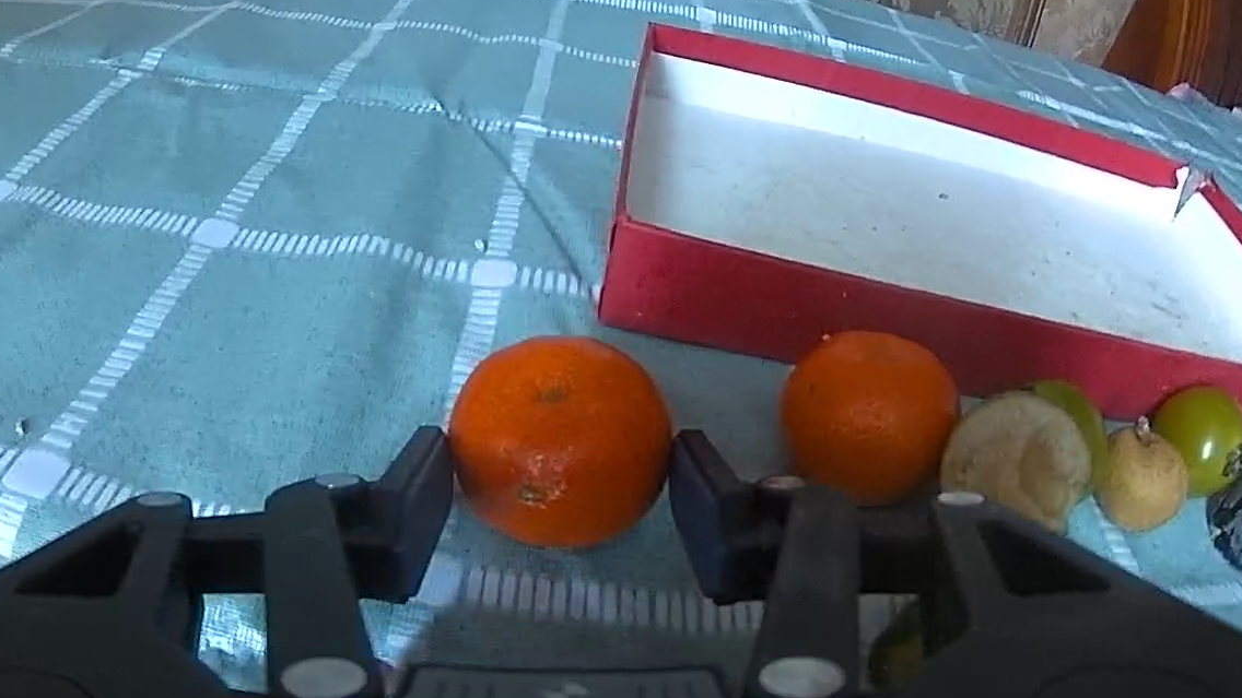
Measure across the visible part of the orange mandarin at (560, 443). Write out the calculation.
Real size ≈ 4.0 cm
Edge pixels: (560, 336), (560, 548)
Size in pixels = 548 − 336 = 212 px
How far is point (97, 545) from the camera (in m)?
0.081
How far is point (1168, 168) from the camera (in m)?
0.349
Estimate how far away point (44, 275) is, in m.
0.202
